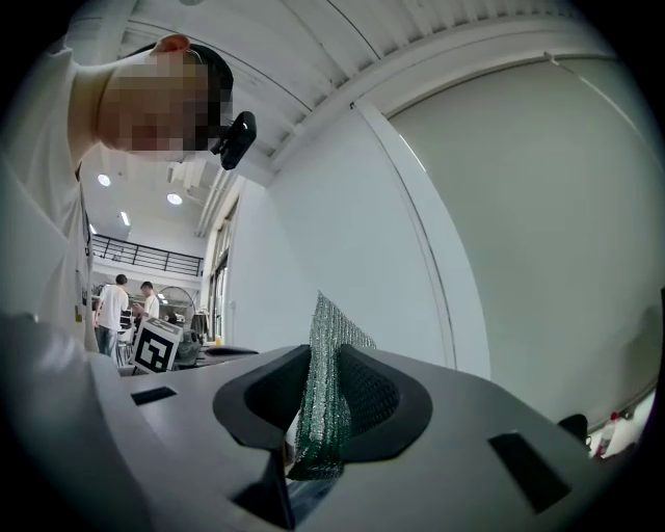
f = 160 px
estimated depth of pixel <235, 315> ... 1513 millimeters
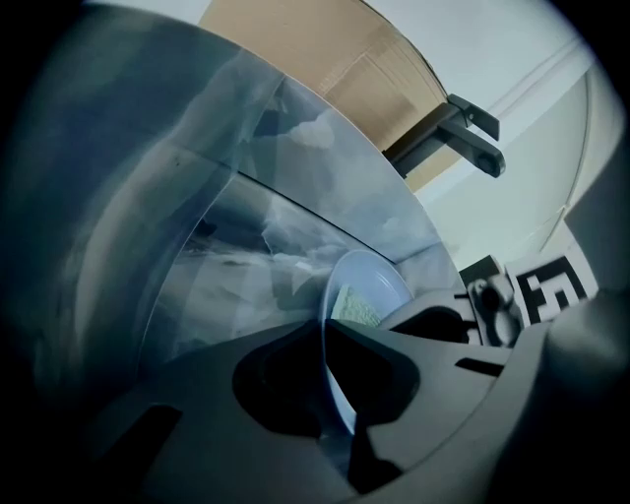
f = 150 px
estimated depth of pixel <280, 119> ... 123 millimeters
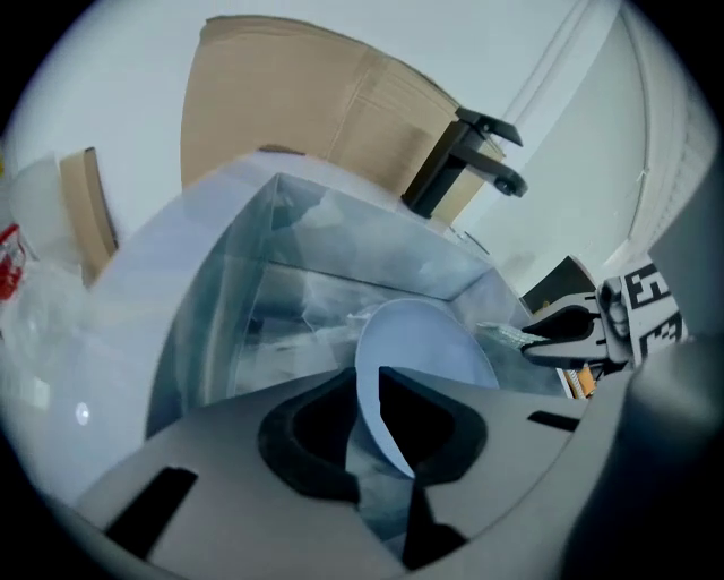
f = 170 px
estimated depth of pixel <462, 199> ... 333 millimeters
